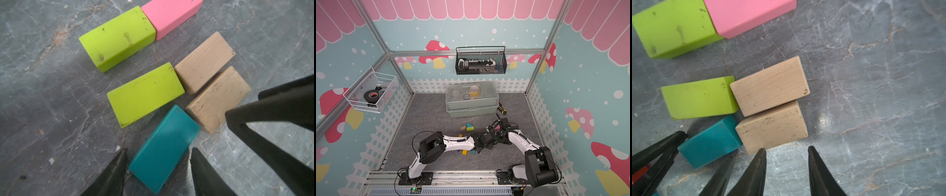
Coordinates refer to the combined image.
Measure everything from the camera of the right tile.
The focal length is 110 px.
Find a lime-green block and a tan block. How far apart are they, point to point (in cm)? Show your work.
Lime-green block: pixel (699, 98), depth: about 9.5 cm
Tan block: pixel (771, 130), depth: about 9.8 cm
Offset across the image: about 6.7 cm
Depth offset = 9.8 - 9.5 = 0.3 cm
Distance = sqrt(offset across the image^2 + depth offset^2) = sqrt(6.7^2 + 0.3^2) = 6.7 cm
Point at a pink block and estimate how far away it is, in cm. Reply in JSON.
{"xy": [747, 15], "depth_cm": 7.7}
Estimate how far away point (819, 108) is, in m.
0.104
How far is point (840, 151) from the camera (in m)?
0.113
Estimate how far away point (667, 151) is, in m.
0.106
